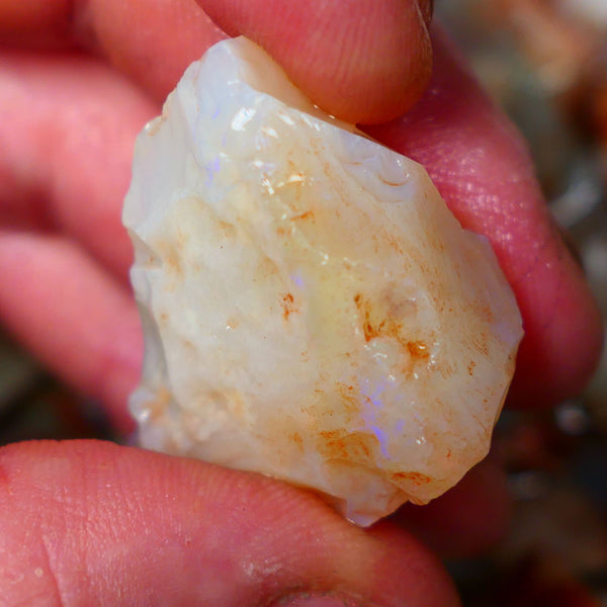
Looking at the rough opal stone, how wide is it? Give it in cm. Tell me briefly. My estimate is 3.3 cm.
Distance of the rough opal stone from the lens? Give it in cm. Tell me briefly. About 9.2 cm.
